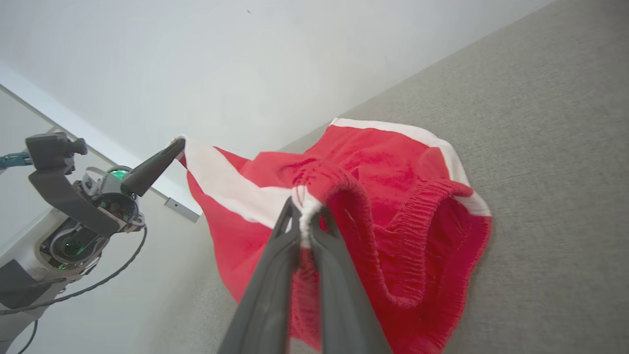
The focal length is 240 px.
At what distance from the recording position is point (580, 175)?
141mm

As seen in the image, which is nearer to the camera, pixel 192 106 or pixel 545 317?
pixel 545 317

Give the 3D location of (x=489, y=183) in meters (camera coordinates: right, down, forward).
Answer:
(0.131, -0.009, 0.180)

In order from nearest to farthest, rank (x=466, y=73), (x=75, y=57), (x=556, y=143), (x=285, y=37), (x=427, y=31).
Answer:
(x=556, y=143) → (x=466, y=73) → (x=427, y=31) → (x=285, y=37) → (x=75, y=57)

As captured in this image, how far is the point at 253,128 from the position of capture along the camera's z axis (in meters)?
0.781

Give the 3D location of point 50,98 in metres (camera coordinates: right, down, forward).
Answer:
(-0.826, -0.301, 0.706)

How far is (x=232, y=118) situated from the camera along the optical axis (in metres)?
0.776

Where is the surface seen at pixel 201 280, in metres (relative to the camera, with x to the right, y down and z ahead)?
(-0.211, 0.158, 0.443)

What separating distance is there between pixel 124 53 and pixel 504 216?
951mm

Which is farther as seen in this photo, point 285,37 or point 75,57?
point 75,57

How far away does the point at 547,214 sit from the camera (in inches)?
5.63

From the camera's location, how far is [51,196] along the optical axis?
8.89 inches

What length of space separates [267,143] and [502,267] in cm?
75.5

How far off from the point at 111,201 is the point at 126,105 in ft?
2.286

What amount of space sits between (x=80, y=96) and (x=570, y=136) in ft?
3.577

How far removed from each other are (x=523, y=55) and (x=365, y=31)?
335mm

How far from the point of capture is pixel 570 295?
116 millimetres

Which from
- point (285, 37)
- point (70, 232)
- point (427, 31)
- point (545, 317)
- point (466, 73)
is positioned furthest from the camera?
point (285, 37)

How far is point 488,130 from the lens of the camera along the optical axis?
0.209 meters

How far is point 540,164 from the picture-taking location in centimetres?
16.2

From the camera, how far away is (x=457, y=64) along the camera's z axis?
1.054 ft

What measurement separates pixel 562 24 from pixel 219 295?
0.528 metres

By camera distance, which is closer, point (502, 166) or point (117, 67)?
point (502, 166)
